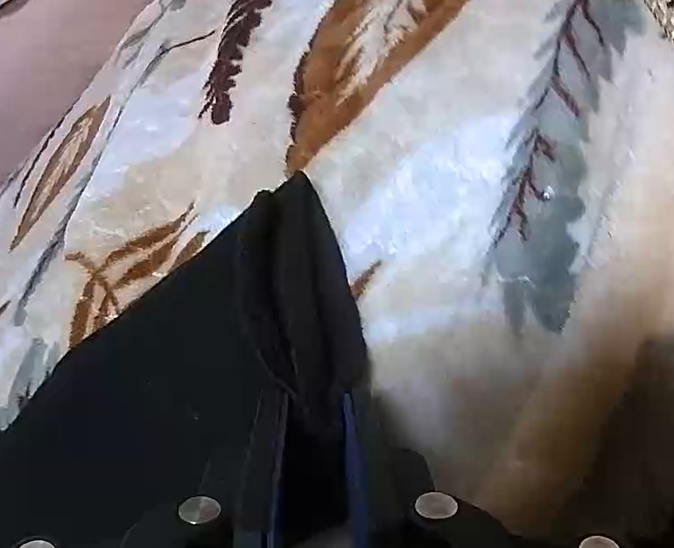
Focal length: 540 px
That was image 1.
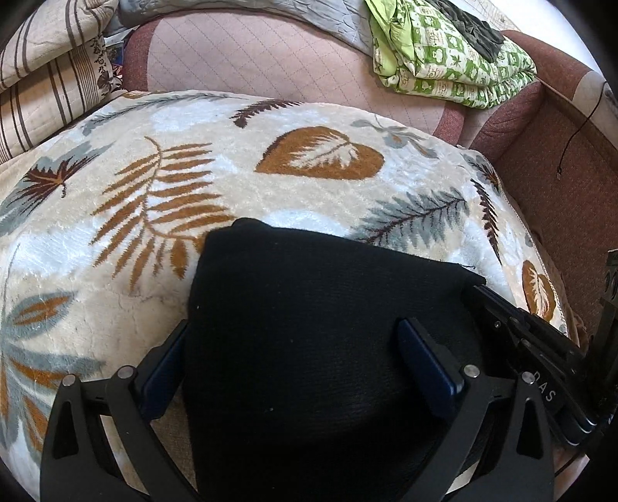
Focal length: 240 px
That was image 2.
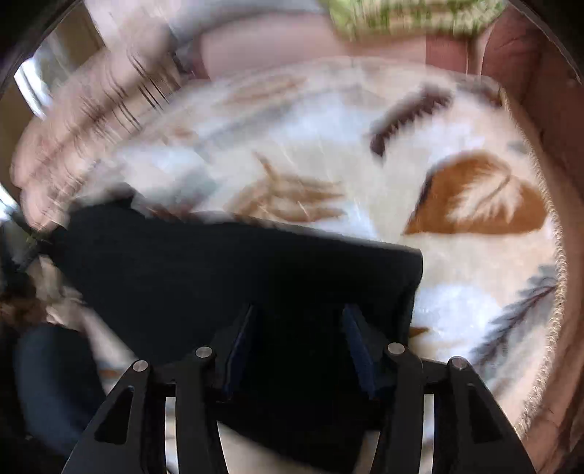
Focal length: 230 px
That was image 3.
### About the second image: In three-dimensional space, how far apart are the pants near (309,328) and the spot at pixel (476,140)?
63.6cm

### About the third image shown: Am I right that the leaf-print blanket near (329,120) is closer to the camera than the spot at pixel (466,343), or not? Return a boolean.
false

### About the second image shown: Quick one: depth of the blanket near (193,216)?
15.0cm

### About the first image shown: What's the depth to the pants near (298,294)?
14.8cm

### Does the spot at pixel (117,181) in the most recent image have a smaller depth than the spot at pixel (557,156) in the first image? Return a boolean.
false

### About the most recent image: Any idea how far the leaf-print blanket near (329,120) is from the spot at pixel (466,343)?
23.0cm

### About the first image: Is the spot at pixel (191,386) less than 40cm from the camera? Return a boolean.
true

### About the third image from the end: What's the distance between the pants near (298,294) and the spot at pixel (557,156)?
7.8cm

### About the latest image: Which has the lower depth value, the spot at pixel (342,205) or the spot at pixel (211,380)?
the spot at pixel (211,380)

